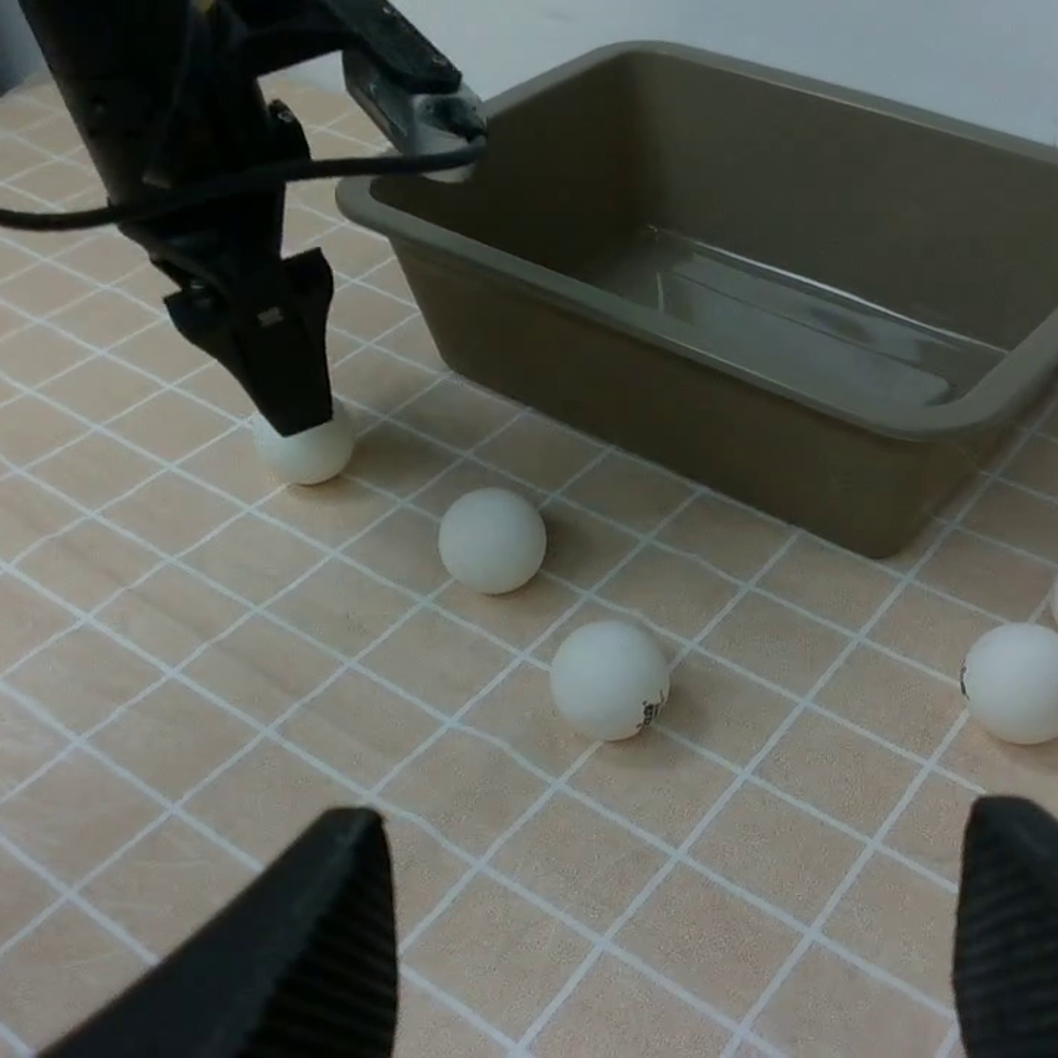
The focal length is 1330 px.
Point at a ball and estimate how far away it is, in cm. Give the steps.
Pixel: (1026, 670)
Edges: (1023, 623), (1023, 744)
Span in the image = 744 - 623 = 121 px
Physical span ≈ 3.9 cm
Depth = focal length · physical span / span in the image = 1330 · 3.9 / 121 = 42.9 cm
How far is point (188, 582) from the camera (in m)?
0.510
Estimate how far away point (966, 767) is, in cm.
44.1
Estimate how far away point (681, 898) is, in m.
0.404
